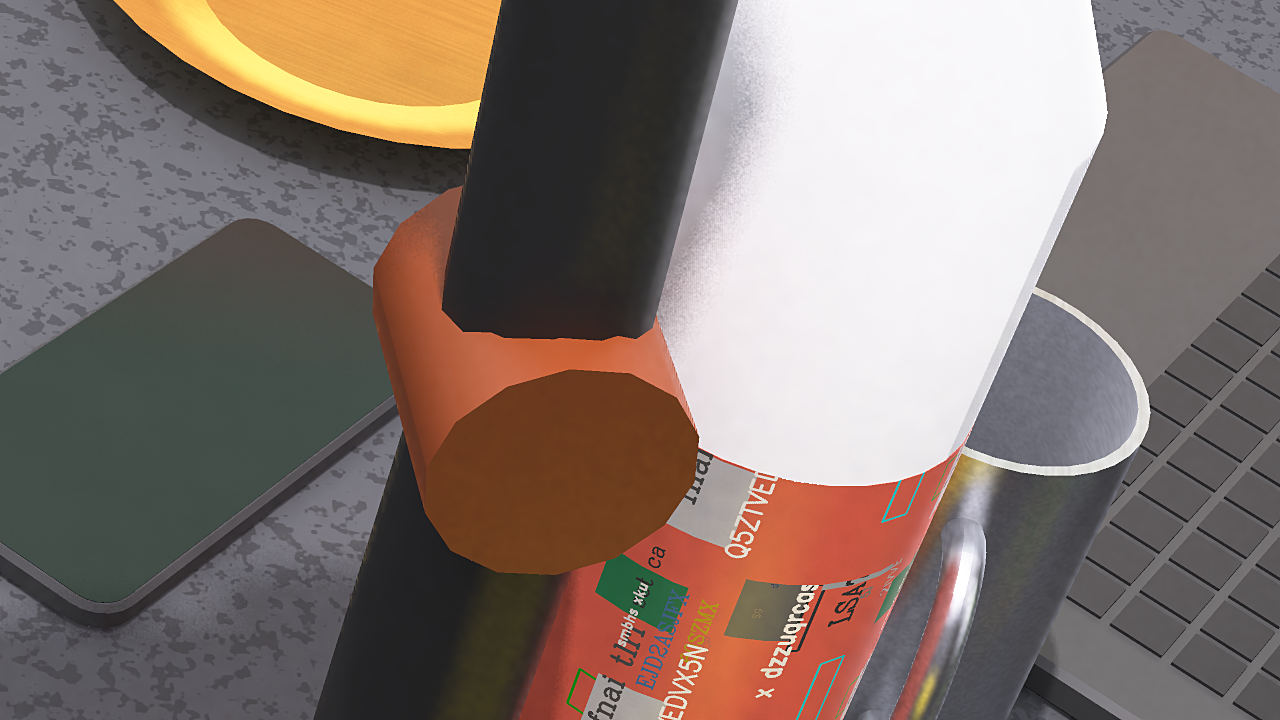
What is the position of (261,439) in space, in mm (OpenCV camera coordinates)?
(-97, 20, 883)

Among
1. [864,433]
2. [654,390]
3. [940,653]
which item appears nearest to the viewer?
[654,390]

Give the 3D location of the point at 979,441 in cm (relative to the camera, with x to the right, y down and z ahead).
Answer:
(8.5, 2.0, 86.7)

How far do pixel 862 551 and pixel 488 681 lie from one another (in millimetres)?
86

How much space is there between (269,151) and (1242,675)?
0.312m

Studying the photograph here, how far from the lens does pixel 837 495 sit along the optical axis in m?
0.697

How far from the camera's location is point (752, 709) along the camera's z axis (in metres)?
0.735

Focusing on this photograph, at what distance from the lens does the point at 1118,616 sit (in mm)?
916

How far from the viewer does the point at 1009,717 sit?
0.893m

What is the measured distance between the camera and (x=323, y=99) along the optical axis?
3.284ft

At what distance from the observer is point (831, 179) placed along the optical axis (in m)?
0.648

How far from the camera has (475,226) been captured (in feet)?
2.028

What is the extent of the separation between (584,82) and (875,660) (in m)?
0.272

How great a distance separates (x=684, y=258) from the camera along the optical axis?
67.5 cm

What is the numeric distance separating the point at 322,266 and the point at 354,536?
9.8cm

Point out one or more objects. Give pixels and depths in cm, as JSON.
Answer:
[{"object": "phone", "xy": [181, 418], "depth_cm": 88.0}]

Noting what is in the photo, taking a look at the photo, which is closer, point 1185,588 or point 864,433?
point 864,433

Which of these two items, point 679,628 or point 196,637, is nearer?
point 679,628
